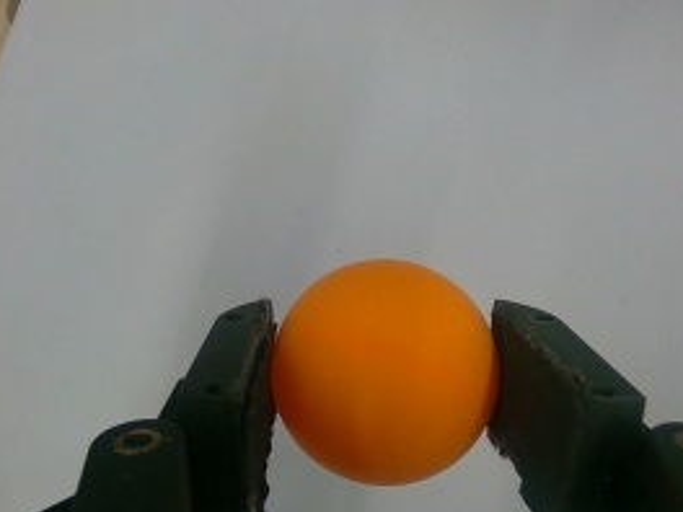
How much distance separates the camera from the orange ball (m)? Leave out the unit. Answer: 0.077
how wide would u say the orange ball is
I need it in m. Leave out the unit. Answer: 0.033
